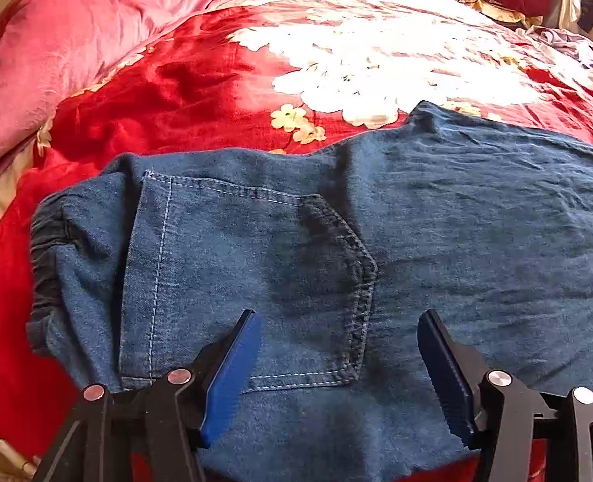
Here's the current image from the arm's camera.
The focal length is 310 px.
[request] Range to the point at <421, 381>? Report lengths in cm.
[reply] Estimated at 11.3 cm.
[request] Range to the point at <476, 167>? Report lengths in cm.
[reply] Estimated at 18.0 cm.
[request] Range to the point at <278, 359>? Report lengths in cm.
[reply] Estimated at 11.5 cm.
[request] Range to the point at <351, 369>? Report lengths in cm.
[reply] Estimated at 11.6 cm.
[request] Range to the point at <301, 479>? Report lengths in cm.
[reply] Estimated at 9.2 cm.
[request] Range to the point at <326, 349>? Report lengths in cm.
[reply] Estimated at 12.0 cm.
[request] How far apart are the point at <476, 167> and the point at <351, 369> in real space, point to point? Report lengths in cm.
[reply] Around 15.6 cm.
